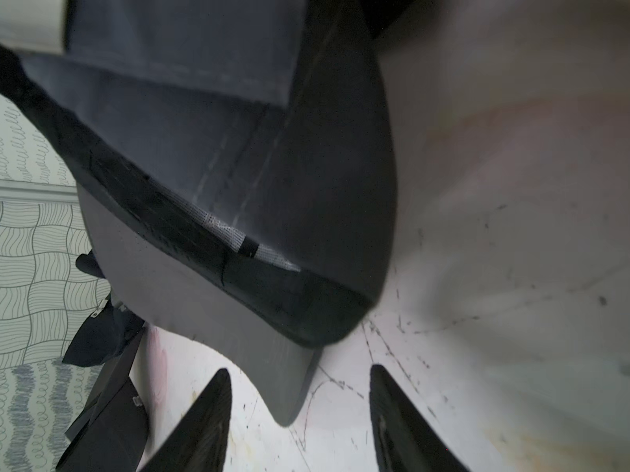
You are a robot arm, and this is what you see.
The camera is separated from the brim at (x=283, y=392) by 17 centimetres.
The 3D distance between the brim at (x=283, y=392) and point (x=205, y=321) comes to 8 centimetres.
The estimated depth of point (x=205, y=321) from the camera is 20 centimetres.
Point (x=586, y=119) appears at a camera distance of 8 centimetres.
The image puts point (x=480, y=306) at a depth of 10 centimetres.
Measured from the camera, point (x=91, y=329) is 44 centimetres away.
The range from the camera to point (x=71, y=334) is 54 centimetres.
